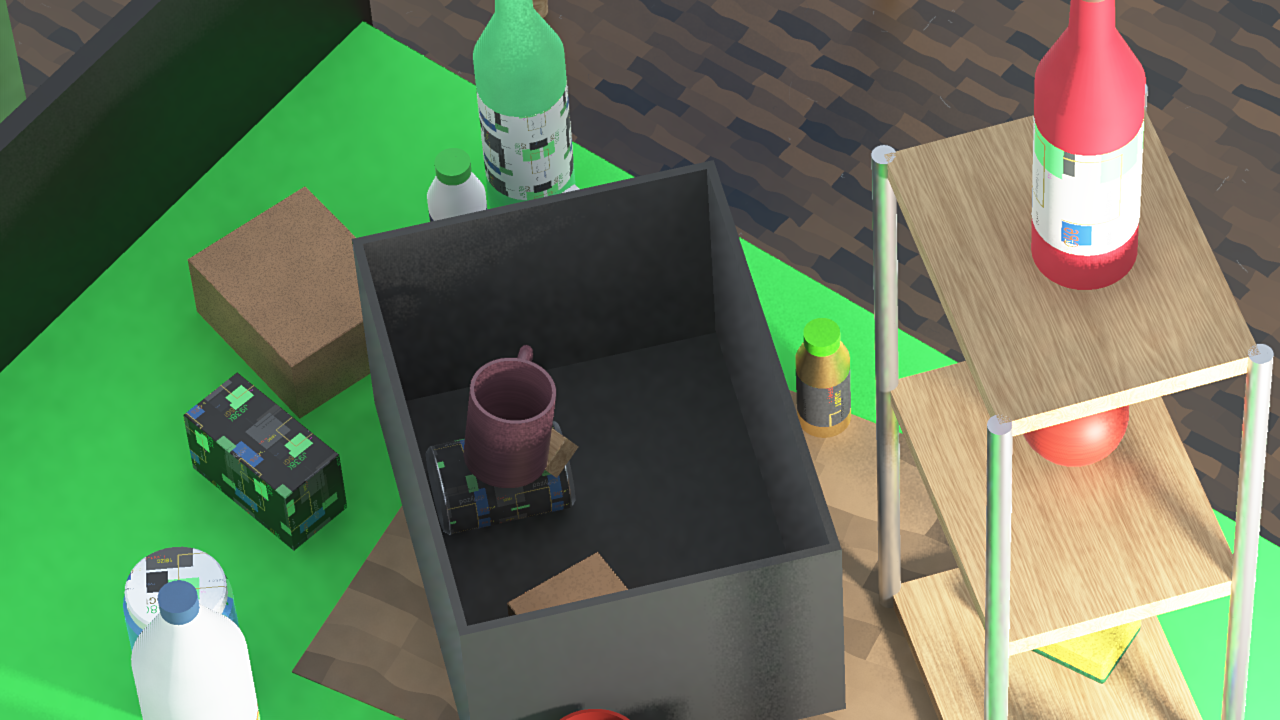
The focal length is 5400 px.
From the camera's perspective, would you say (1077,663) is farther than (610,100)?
No

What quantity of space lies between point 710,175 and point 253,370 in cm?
45.0

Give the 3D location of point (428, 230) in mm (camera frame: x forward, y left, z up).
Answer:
(4340, 170, 104)

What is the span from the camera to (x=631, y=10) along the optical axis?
227.97 inches

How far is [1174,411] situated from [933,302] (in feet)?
0.917

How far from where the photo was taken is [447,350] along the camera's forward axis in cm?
446.8

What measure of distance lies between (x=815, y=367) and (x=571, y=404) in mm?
224

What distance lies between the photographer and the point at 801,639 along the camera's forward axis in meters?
4.214

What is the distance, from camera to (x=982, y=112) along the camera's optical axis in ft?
18.644

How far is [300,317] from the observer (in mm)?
4480

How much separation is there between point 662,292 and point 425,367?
0.676 feet

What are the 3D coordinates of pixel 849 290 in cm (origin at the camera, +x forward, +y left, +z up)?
(554.7, -21.5, 7.1)

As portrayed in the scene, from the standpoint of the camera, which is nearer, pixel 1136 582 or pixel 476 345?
pixel 1136 582

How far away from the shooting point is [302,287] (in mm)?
4499

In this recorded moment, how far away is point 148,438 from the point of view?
14.772 feet

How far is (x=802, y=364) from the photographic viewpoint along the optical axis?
14.463 ft

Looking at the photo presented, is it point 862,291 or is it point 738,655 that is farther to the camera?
point 862,291
